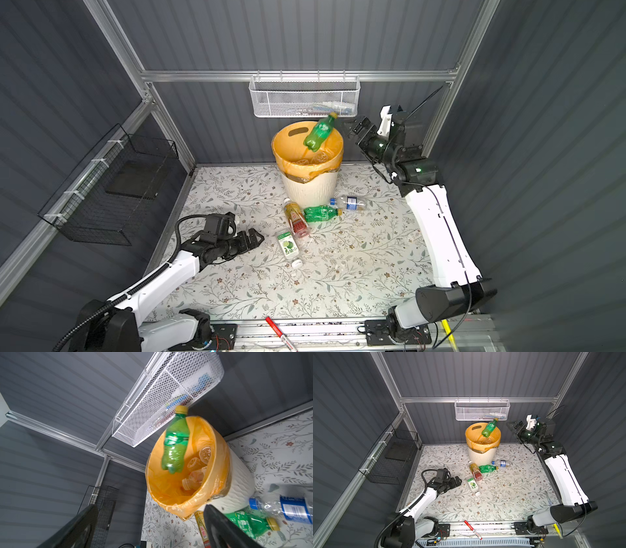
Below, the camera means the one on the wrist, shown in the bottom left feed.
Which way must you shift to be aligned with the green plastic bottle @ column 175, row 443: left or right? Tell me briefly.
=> right
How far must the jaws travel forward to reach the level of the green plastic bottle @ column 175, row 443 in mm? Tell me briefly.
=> Close to 235 mm.
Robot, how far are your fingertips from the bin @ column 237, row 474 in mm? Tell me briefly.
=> Around 301 mm, I'd say.
